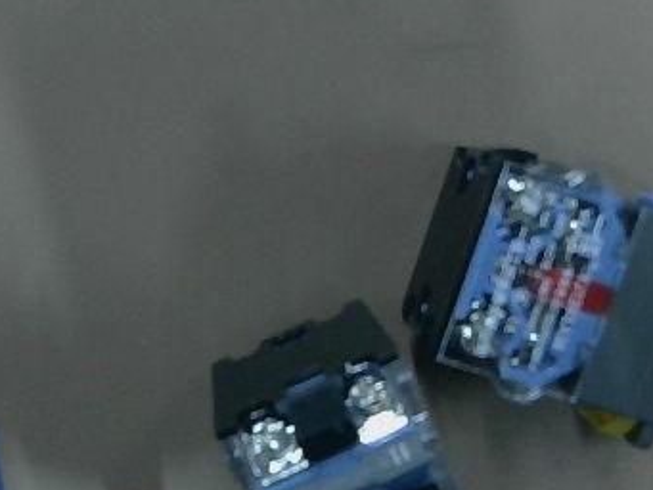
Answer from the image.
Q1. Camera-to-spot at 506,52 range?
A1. 16.1 cm

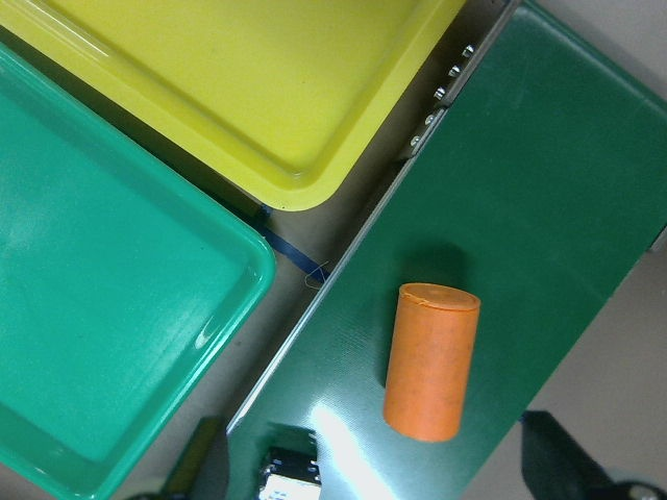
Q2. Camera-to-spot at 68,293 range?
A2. 35.5 cm

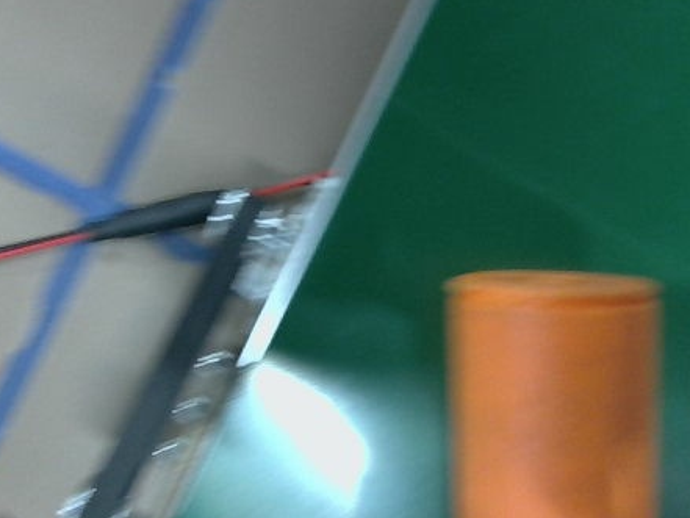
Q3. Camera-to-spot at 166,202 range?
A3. 25.0 cm

